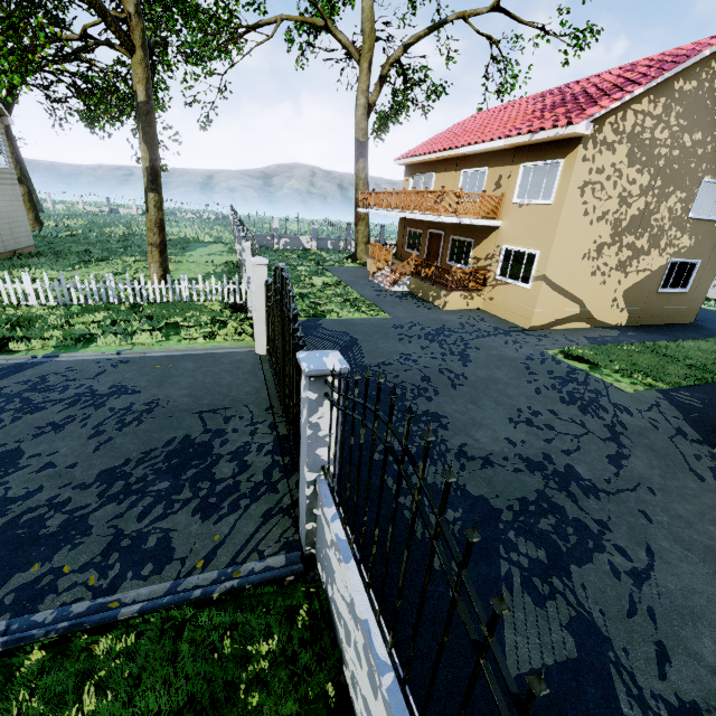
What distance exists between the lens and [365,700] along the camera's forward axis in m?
2.71

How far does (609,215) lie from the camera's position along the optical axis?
42.6 ft

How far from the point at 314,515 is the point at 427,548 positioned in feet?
5.18

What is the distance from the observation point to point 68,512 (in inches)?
181

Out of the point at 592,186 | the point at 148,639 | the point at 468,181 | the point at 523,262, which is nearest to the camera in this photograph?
the point at 148,639

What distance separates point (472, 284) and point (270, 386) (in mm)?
11240

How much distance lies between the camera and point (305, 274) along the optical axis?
20578mm

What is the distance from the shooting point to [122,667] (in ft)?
10.5

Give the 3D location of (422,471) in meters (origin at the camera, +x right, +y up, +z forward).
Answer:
(0.31, -0.55, 1.73)

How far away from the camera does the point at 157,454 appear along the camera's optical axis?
18.8 feet

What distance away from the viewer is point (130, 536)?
4355 millimetres

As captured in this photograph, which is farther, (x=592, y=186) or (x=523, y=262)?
(x=523, y=262)

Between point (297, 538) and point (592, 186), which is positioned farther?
point (592, 186)

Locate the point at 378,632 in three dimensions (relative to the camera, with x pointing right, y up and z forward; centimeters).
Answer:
(15, -193, 251)

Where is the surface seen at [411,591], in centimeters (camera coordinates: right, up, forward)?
(60, -262, 403)

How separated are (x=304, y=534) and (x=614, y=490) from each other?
5066mm

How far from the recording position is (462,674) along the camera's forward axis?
3.34 meters

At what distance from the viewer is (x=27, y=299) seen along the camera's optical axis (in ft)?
39.0

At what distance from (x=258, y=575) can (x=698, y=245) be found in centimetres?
2044

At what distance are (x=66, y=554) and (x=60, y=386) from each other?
4.68m

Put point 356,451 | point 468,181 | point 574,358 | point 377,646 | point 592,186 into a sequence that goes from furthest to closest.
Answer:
point 468,181
point 592,186
point 574,358
point 356,451
point 377,646

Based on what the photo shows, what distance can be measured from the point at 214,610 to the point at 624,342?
15.3 m

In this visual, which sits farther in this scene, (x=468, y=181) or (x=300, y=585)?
(x=468, y=181)
